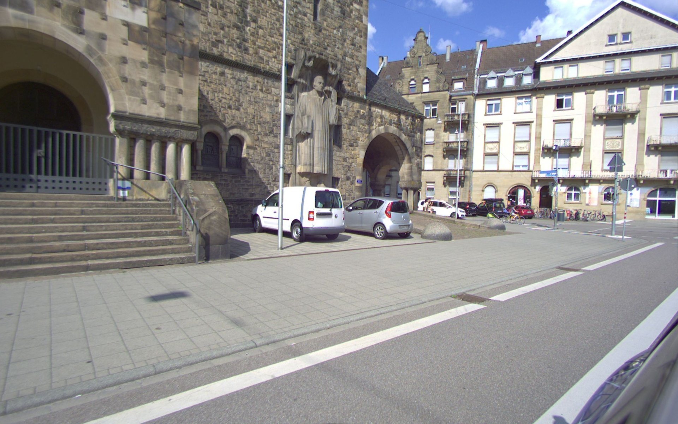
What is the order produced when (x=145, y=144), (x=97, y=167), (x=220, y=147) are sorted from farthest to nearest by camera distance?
1. (x=220, y=147)
2. (x=97, y=167)
3. (x=145, y=144)

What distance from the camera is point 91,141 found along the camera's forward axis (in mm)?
11133

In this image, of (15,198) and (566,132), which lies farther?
(566,132)

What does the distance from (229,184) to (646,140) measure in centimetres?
4614

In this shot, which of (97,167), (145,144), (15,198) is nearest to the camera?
(15,198)

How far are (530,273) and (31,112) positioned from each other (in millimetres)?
14590

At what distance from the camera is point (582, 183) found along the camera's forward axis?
4139cm

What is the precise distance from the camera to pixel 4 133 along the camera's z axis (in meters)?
9.99

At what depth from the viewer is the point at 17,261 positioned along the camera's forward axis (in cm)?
622

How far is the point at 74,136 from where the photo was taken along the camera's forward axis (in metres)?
11.1

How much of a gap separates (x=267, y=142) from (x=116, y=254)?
9.55 m

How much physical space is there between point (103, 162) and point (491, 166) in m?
44.6

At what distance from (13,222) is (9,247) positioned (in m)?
1.06

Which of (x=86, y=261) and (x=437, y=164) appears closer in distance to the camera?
(x=86, y=261)

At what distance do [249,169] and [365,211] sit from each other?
542 centimetres

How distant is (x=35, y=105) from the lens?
34.6 ft

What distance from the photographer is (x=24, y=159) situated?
10330 mm

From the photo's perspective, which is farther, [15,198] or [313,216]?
[313,216]

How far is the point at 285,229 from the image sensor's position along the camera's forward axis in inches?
489

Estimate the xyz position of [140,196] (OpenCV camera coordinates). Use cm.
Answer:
(-525, -31, 947)

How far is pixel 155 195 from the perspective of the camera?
973 centimetres

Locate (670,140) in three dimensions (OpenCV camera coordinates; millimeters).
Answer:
(36316, -6989, 37867)

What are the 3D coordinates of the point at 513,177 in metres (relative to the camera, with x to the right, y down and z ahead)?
(22.81, -3.74, 44.52)
